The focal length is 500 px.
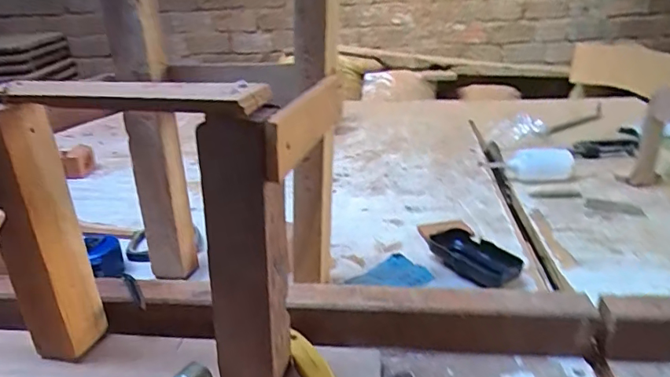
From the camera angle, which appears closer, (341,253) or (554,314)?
(554,314)

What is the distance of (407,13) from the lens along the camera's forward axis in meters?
2.053

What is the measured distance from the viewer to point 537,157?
2.619 ft

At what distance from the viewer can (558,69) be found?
7.363 ft

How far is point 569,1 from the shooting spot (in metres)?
2.098

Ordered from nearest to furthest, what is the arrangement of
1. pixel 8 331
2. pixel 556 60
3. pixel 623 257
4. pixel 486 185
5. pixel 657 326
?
pixel 657 326 < pixel 8 331 < pixel 623 257 < pixel 486 185 < pixel 556 60

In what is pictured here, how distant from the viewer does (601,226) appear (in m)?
0.650

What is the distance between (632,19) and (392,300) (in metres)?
2.284

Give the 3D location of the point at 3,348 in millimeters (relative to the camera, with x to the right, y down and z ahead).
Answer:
(-298, 144, 449)

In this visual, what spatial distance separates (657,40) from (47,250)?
253.1cm

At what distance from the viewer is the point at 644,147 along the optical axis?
75.3cm

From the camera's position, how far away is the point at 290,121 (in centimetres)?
33.0

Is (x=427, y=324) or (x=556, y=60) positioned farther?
(x=556, y=60)

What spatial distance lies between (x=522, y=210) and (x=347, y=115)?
547mm

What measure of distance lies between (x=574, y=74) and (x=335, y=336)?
1892 millimetres

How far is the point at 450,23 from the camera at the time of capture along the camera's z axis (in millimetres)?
2205

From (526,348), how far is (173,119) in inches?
16.95

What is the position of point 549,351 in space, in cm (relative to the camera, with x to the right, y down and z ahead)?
(18.6, 14.2, 43.4)

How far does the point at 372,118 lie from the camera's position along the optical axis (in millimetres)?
1171

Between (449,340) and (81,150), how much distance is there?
2.558ft

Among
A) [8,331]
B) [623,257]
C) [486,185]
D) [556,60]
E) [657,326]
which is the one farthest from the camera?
[556,60]

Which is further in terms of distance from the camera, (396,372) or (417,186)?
(417,186)

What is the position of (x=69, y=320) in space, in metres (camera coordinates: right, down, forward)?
(-0.220, 0.109, 0.414)
